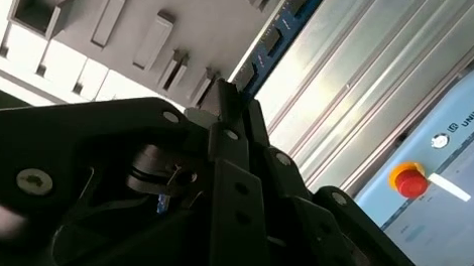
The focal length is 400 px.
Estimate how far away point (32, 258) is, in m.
0.07
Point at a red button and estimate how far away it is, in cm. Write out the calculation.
Location: (410, 182)
Edge pixels: (399, 193), (423, 174)
Size in pixels = √((423 − 399)² + (193 − 174)²) = 31 px
Real size ≈ 2.9 cm
Depth = focal length × real size / size in pixels = 400 × 2.9 / 31 = 37.4 cm
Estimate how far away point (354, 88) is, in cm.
40.5
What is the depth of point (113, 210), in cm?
9.8
